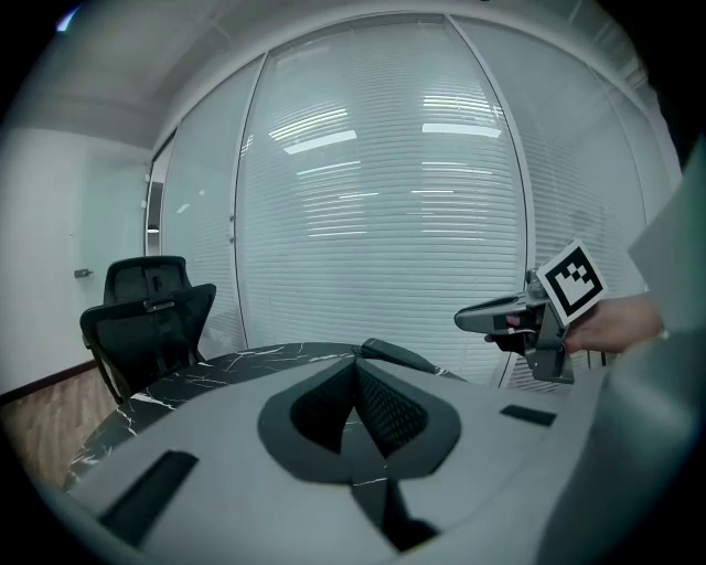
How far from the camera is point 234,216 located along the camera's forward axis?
613 millimetres

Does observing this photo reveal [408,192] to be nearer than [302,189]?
Yes

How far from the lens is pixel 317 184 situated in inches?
20.19

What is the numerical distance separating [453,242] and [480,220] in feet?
0.362

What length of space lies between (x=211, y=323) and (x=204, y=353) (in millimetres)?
326

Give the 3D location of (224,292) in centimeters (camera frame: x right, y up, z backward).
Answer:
(-62.0, -5.8, -68.4)

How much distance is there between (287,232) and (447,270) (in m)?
0.546

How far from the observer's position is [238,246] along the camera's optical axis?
0.630 metres

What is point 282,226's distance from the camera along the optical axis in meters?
0.565

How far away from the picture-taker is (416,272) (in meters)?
0.476

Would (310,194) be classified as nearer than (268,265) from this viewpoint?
Yes

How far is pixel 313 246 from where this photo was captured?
1.788 ft

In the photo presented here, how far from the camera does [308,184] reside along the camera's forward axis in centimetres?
52.0

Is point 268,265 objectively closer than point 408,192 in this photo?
No

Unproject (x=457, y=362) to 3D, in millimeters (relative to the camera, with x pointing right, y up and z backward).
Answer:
(350, -275, -475)

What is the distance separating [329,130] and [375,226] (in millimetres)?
405

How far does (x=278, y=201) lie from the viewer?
55.6 centimetres
